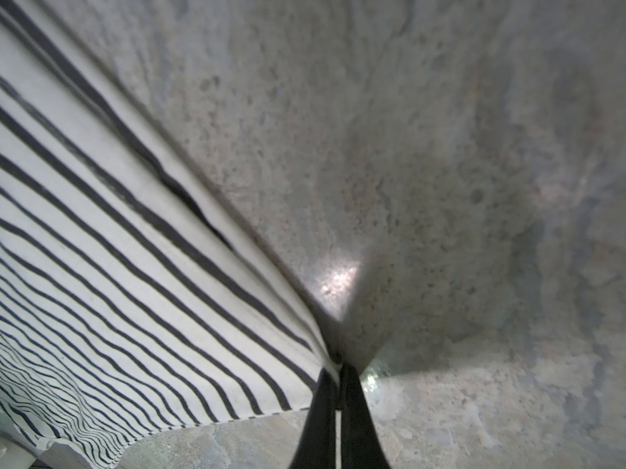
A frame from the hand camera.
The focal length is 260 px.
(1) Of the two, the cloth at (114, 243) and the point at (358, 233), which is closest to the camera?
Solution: point at (358, 233)
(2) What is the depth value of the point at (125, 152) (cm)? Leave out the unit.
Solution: 7.9
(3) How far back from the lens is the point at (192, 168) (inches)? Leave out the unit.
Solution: 2.9
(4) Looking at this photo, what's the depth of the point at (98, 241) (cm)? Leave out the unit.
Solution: 10.7
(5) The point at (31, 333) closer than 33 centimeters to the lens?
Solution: yes
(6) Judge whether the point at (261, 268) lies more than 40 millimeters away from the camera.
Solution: yes
